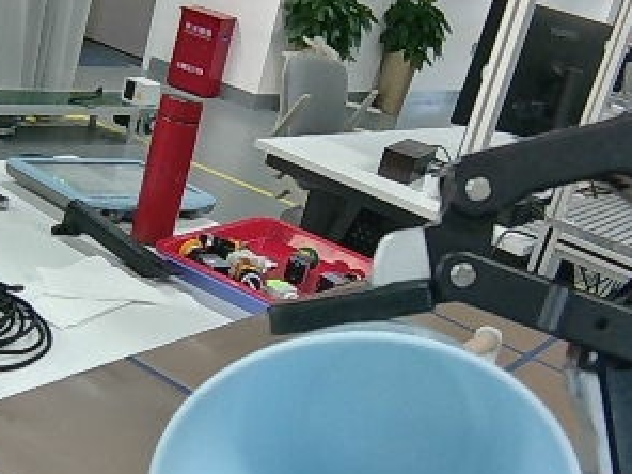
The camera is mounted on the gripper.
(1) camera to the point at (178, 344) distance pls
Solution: Roughly 974 millimeters.
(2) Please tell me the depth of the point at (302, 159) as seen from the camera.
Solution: About 2283 millimeters from the camera.
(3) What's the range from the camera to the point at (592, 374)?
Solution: 247 millimeters or so.
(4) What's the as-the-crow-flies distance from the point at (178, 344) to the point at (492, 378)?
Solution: It comes to 786 millimeters.
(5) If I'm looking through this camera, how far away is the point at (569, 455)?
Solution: It's roughly 201 millimeters from the lens.
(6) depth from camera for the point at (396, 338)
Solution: The camera is 217 millimeters from the point at (396, 338).
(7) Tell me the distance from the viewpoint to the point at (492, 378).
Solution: 210 millimeters, roughly.
